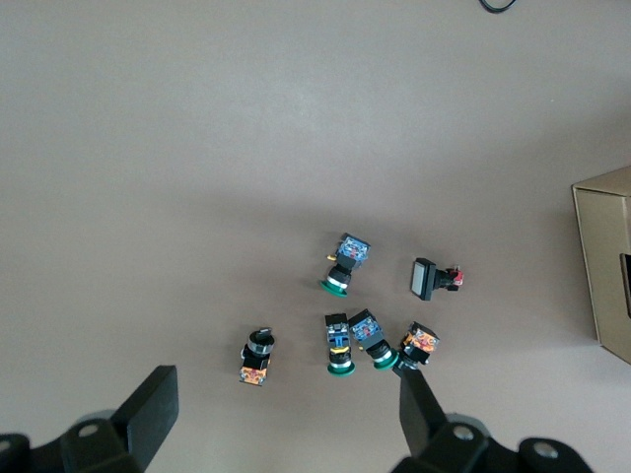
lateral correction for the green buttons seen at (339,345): right
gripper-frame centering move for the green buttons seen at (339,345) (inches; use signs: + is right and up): 1.7, -4.7
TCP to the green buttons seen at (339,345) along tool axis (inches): 12.8
